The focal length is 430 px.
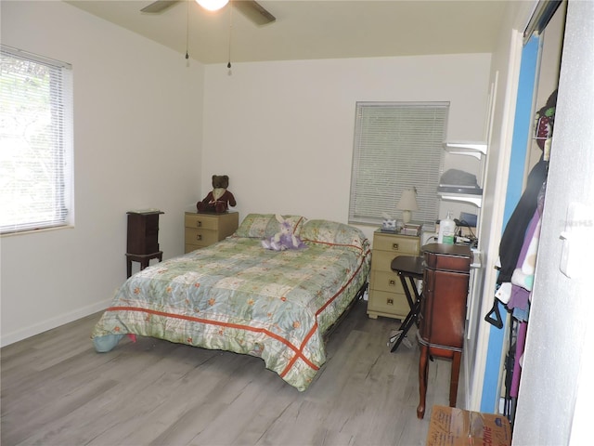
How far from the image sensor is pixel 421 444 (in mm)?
2195

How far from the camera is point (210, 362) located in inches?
119

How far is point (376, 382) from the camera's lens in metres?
2.84

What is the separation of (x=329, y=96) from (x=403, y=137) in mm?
923

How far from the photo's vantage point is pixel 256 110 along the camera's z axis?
494cm

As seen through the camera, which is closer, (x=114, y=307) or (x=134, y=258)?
(x=114, y=307)

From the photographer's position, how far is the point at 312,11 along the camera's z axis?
3.22 m

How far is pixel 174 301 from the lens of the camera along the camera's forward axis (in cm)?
297

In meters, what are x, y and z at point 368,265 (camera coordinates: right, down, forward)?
(0.73, 0.43, 4.35)

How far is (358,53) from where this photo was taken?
4301 millimetres

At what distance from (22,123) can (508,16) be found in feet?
11.2

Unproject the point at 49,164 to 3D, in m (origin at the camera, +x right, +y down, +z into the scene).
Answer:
(-1.99, -0.47, 3.43)

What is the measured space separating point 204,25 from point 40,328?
2.83 m

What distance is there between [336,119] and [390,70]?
0.73 meters

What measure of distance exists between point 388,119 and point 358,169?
0.60 meters

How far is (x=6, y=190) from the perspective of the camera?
3.12 m

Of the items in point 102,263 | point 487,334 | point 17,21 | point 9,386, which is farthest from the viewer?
point 102,263

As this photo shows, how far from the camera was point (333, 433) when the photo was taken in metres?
2.27

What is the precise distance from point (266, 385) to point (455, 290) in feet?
4.38

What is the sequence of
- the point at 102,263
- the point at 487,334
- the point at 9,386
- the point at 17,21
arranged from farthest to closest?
the point at 102,263
the point at 17,21
the point at 9,386
the point at 487,334

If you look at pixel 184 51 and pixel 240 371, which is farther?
pixel 184 51

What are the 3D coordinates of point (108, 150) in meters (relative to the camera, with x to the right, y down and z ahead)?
(-1.71, -0.65, 3.87)
